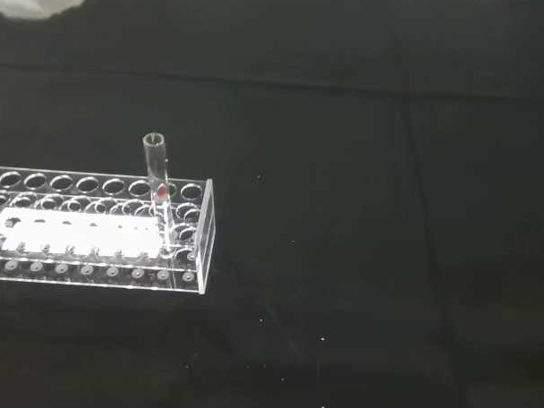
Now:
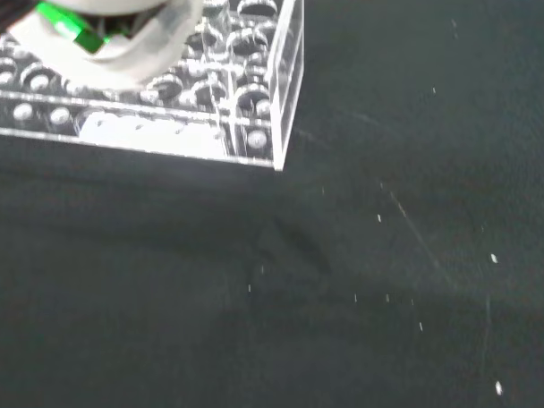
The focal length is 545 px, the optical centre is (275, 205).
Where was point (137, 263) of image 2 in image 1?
[119, 358]
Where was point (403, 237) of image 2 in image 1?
[274, 331]
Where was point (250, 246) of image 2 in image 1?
[187, 342]
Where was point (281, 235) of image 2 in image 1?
[205, 335]
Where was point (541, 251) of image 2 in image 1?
[348, 334]
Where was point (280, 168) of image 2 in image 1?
[203, 293]
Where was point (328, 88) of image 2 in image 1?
[231, 240]
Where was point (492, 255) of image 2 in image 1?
[322, 338]
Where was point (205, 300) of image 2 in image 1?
[161, 376]
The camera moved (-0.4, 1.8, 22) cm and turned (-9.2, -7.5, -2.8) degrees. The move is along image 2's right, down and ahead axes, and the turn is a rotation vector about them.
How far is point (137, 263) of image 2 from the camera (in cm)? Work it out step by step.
Same point in image 1: (119, 358)
Lens distortion: small
Corrected for the turn = (119, 358) rotated by (9.2, 7.5, 2.8) degrees = (193, 258)
Shift in x = 193 - 137 = 56 px
Pixels from centre = 193 - 275 = -82 px
Depth = (focal length * move right - pixels from centre * move ahead) / shift = (545 * (-0.4) - (-82) * 22) / 56 = (-218 - (-1804)) / 56 = 1586 / 56 = 28.3 cm
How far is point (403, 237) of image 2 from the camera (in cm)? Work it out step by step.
Same point in image 1: (274, 331)
Lens distortion: small
Corrected for the turn = (274, 331) rotated by (9.2, 7.5, 2.8) degrees = (341, 243)
Shift in x = 341 - 403 = -62 px
Pixels from centre = 341 - 275 = 66 px
Depth = (focal length * move right - pixels from centre * move ahead) / shift = (545 * (-0.4) - 66 * 22) / (-62) = (-218 - 1452) / (-62) = -1670 / (-62) = 26.9 cm
